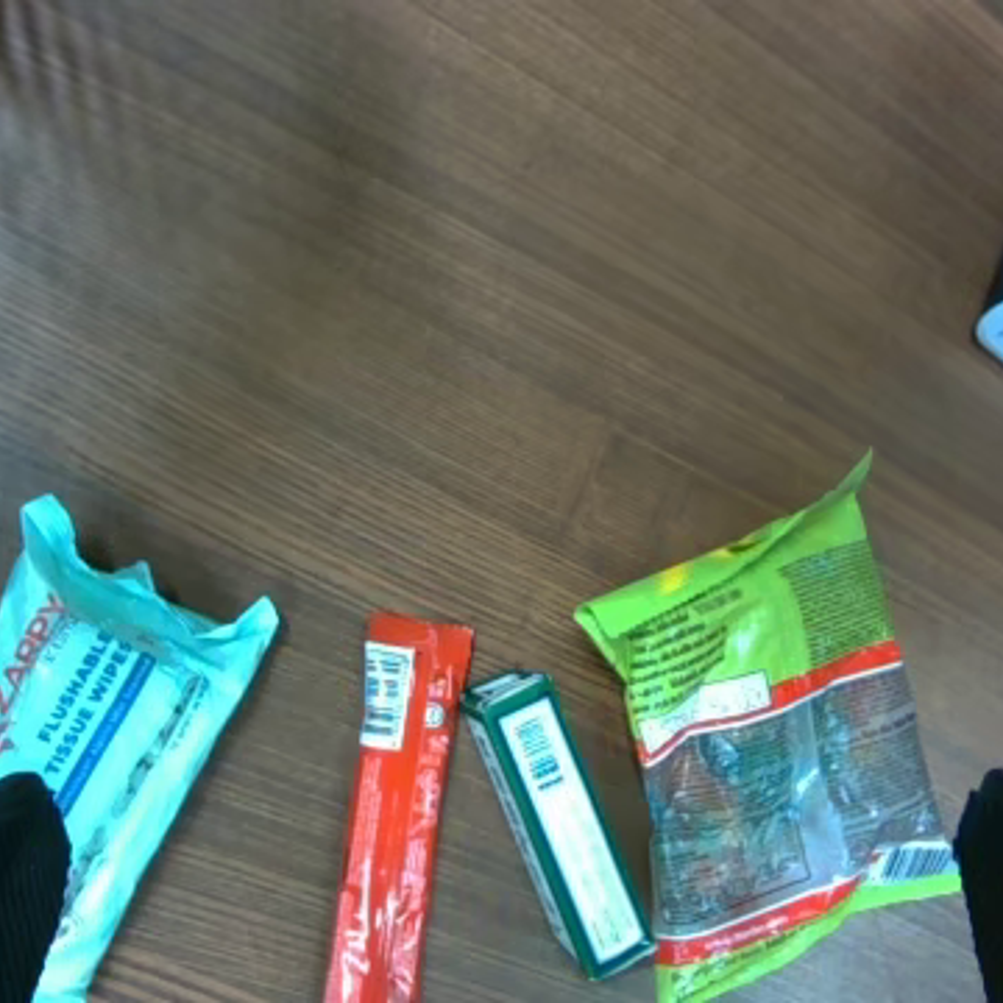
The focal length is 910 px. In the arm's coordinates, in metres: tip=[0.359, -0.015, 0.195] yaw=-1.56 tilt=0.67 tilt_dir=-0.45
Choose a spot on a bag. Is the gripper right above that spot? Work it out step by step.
Bag: pixel (98, 700)
Spot straight below the gripper: (299, 687)
Offset right in the image ≈ -0.056 m
Offset up in the image ≈ 0.000 m
Image right, in the arm's axes = (cos(yaw), sin(yaw)) = (cos(-1.56), sin(-1.56)) = (0.011, -1.000)
Image up, in the arm's axes = (-sin(yaw), cos(yaw)) = (1.000, 0.011)
Move = offset right × image right + offset up × image up = -0.056 × (0.011, -1.000) + 0.000 × (1.000, 0.011) = (-0.001, 0.056) m
Goal = tip + move = (0.359, -0.015) + (-0.001, 0.056) = (0.358, 0.041) m
Distance to move = √((-0.001)² + 0.056²) = 0.056 m
Lined up (within 0.02 m)? 0.056 ≥ 0.02, so no
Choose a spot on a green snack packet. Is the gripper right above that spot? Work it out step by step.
Green snack packet: pixel (748, 644)
Spot straight below the gripper: (299, 687)
Offset right in the image ≈ 0.142 m
Offset up in the image ≈ 0.015 m
Image right, in the arm's axes = (cos(yaw), sin(yaw)) = (cos(-1.56), sin(-1.56)) = (0.011, -1.000)
Image up, in the arm's axes = (-sin(yaw), cos(yaw)) = (1.000, 0.011)
Move = offset right × image right + offset up × image up = 0.142 × (0.011, -1.000) + 0.015 × (1.000, 0.011) = (0.017, -0.142) m
Goal = tip + move = (0.359, -0.015) + (0.017, -0.142) = (0.376, -0.157) m
Distance to move = √(0.017² + (-0.142)²) = 0.143 m
Lined up (within 0.02 m)? 0.143 ≥ 0.02, so no
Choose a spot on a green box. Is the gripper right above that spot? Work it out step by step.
Green box: pixel (525, 742)
Spot straight below the gripper: (299, 687)
Offset right in the image ≈ 0.065 m
Offset up in the image ≈ -0.015 m
Image right, in the arm's axes = (cos(yaw), sin(yaw)) = (cos(-1.56), sin(-1.56)) = (0.011, -1.000)
Image up, in the arm's axes = (-sin(yaw), cos(yaw)) = (1.000, 0.011)
Move = offset right × image right + offset up × image up = 0.065 × (0.011, -1.000) + (-0.015) × (1.000, 0.011) = (-0.014, -0.065) m
Goal = tip + move = (0.359, -0.015) + (-0.014, -0.065) = (0.345, -0.080) m
Distance to move = √((-0.014)² + (-0.065)²) = 0.066 m
Lined up (within 0.02 m)? 0.066 ≥ 0.02, so no
